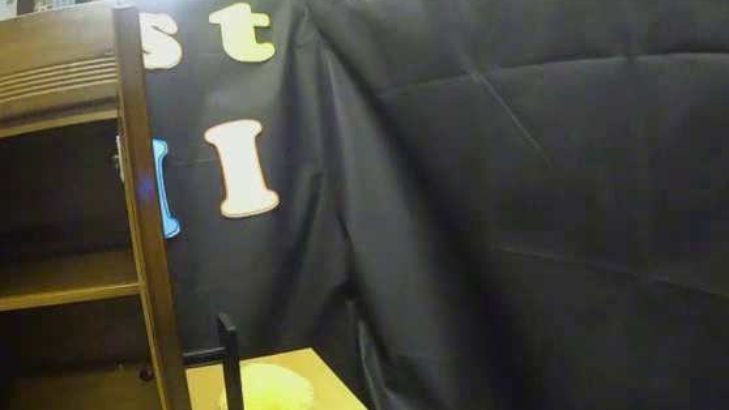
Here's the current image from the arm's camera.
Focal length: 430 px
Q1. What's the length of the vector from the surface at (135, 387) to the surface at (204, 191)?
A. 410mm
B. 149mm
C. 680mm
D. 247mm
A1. A

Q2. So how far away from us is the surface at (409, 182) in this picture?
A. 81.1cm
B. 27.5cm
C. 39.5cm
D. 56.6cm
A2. A

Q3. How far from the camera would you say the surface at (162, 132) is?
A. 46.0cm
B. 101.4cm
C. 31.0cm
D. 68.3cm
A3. D

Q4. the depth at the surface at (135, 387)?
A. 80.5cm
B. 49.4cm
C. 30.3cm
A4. B

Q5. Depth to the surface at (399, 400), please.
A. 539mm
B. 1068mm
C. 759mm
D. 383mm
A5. C

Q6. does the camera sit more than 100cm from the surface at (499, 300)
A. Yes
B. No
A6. B

